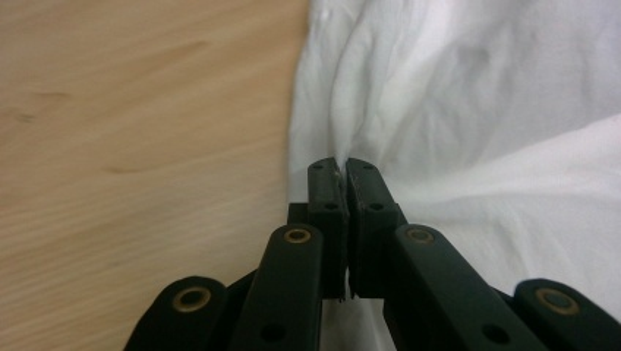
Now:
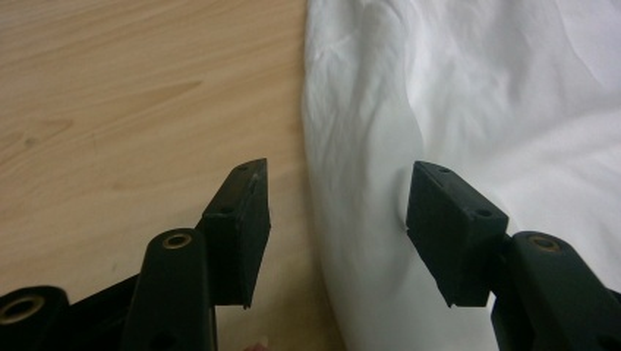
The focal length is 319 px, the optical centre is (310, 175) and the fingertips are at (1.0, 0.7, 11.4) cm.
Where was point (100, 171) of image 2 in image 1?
[96, 152]
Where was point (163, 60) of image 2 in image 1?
[164, 17]
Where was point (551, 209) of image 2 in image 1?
out of view
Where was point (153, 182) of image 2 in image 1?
[152, 164]
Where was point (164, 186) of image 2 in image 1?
[164, 169]
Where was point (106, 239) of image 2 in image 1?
[104, 230]
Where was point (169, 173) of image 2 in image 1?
[169, 153]
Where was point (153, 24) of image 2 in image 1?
out of view
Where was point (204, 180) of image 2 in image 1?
[207, 162]
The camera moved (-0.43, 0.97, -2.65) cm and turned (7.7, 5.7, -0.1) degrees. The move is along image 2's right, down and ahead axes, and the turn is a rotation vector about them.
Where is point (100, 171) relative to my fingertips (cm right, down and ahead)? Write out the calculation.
In image 1: (96, 152)
Lens distortion: small
Without the rotation = (96, 152) rotated by (-7.7, -5.7, 0.1) degrees = (47, 194)
Shift in x = 47 - 100 = -53 px
Pixels from centre = 47 - 310 = -263 px
Depth = (focal length * move right - pixels from centre * move ahead) / shift = (319 * (-0.43) - (-263) * (-2.65)) / (-53) = (-137.17 - 696.95) / (-53) = -834.12 / (-53) = 15.7 cm
Right of the camera ~ -10.5 cm
Down from the camera ~ -0.2 cm
From the fingertips = (right, down, depth) - fingertips = (-10.5, -0.2, 15.7) - (1.0, 0.7, 11.4) = (-11.5, -0.9, 4.3) cm
Between the fingers? no
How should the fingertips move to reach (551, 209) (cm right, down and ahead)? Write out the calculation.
In image 1: out of view, so can't triangulate
Estimated depth ~ 13.9 cm
Right of the camera = (x - centre x) * depth / focal length = (551 - 310) * 13.9 / 319 = 10.5 cm
Down from the camera = (y - centre y) * depth / focal length = (209 - 175) * 13.9 / 319 = 1.5 cm
From the fingertips = (right, down, depth) - fingertips = (10.5, 1.5, 13.9) - (1.0, 0.7, 11.4) = (9.5, 0.8, 2.5) cm
Between the fingers? no
